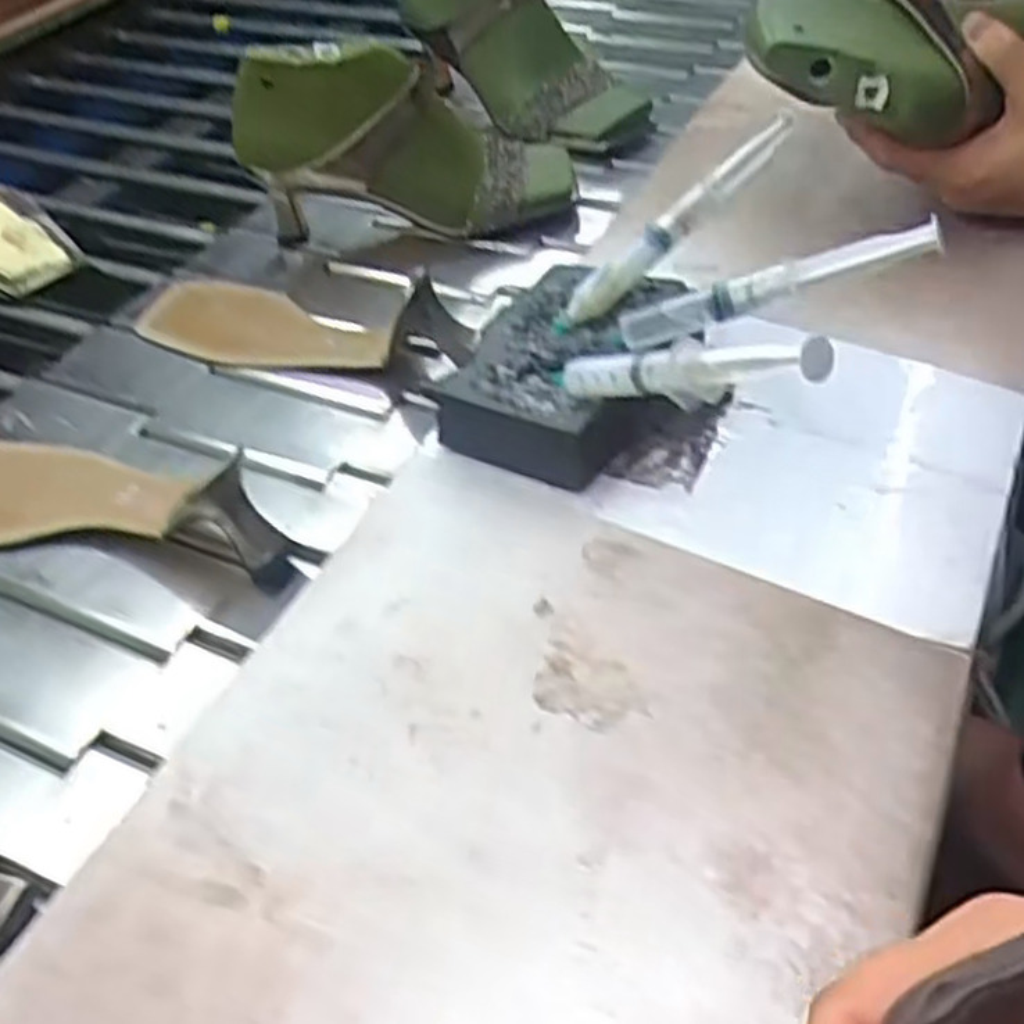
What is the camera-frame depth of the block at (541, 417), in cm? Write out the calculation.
Edge pixels: (582, 266), (519, 473)
Actual size parallel to the image plane ≈ 10.2 cm
Size in pixels = sqrt((582 - 519)^2 + (473 - 266)^2) = 216 px
Focal length ≈ 1100 px
Distance from the camera = focal length * actual size / size in pixels = 1100 * 10.2 / 216 = 51.9 cm
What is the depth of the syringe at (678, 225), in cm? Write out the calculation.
Edge pixels: (558, 329), (791, 116)
Actual size parallel to the image plane ≈ 15.2 cm
Size in pixels = sqrt((791 - 558)^2 + (329 - 116)^2) = 316 px
Distance from the camera = focal length * actual size / size in pixels = 1100 * 15.2 / 316 = 52.9 cm
